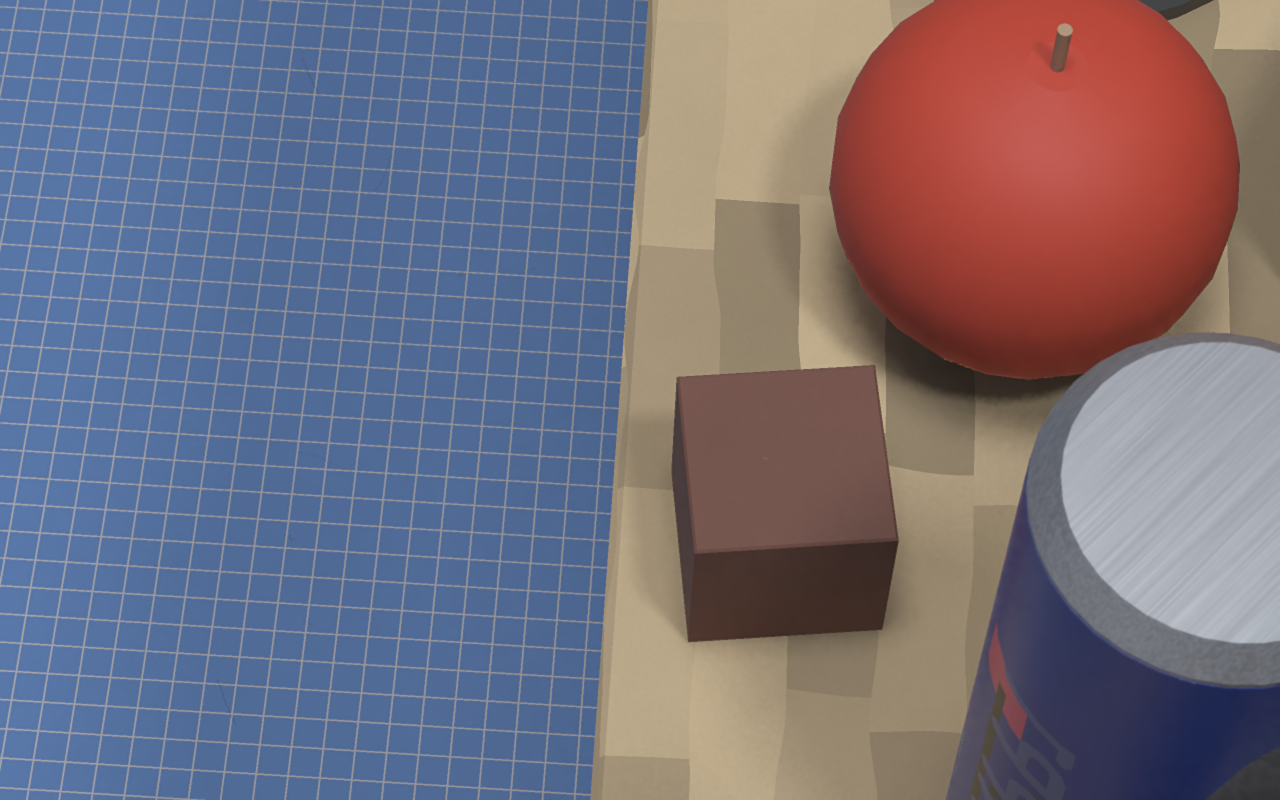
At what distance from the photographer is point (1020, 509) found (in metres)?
0.446

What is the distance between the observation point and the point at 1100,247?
552 mm

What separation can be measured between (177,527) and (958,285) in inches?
39.91

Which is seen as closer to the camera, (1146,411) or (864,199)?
(1146,411)

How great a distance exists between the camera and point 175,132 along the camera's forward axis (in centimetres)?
164.5

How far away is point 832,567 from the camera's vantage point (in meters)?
0.553

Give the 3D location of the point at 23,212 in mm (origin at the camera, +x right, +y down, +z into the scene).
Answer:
(-299, -91, 1619)

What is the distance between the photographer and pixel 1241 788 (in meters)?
0.352

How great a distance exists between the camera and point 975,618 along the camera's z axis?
0.576m

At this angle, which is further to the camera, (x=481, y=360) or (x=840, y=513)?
(x=481, y=360)

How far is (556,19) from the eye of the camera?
1684 mm

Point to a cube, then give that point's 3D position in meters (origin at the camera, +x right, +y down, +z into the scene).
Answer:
(782,503), at (0.023, 0.017, 0.549)

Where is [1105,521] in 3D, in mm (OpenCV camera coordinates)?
(61, 16, 434)

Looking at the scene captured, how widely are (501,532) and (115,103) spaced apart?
1.013 feet

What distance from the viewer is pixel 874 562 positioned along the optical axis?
0.552 m

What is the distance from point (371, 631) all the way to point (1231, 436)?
1.091 metres

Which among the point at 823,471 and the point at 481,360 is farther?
the point at 481,360

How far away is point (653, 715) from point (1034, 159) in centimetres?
11.3
